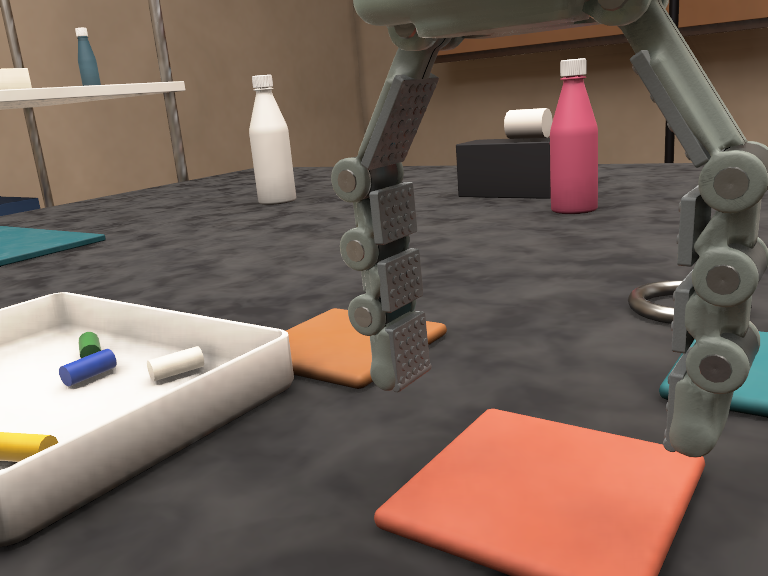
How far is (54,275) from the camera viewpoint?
26.08 inches

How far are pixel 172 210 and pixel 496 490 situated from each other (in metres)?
0.880

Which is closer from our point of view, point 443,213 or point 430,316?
point 430,316

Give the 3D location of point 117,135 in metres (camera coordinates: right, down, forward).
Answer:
(-0.931, -0.533, 2.388)

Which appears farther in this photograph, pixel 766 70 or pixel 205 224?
pixel 766 70

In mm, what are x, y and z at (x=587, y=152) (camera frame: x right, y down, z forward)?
(214, -142, 717)

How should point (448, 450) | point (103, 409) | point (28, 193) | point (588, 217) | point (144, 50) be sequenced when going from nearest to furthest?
point (448, 450)
point (103, 409)
point (588, 217)
point (28, 193)
point (144, 50)

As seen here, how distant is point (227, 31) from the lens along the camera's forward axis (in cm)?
274.4

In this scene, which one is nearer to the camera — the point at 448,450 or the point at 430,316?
the point at 448,450

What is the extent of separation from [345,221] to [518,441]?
57.0 centimetres

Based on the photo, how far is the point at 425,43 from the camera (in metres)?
0.201

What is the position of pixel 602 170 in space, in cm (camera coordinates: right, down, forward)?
(33.6, -18.1, 105.1)

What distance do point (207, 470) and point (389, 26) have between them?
18.9 centimetres

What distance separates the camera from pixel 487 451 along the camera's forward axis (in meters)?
0.264

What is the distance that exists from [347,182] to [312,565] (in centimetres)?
12.6

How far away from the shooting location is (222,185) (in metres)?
1.284

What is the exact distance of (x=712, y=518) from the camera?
0.744 feet

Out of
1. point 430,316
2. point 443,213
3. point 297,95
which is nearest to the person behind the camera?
point 430,316

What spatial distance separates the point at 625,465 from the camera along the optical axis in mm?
247

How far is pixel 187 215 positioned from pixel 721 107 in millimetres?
873

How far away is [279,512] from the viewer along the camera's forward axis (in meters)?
0.251

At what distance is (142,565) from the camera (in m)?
0.228

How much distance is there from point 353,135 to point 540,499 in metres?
3.354
